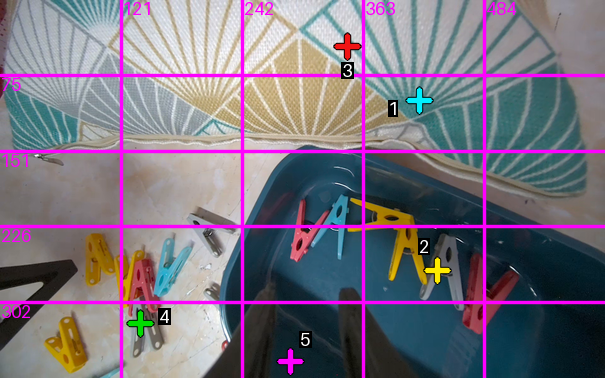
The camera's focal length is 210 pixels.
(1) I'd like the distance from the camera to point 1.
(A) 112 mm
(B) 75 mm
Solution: (A)
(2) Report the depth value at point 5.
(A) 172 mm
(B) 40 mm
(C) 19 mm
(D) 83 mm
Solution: (A)
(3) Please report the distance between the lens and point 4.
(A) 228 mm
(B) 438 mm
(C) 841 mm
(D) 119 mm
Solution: (A)
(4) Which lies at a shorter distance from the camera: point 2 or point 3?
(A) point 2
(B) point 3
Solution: (B)
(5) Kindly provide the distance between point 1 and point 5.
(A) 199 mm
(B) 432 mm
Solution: (A)
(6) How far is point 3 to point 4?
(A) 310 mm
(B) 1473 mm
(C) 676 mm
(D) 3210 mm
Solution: (A)
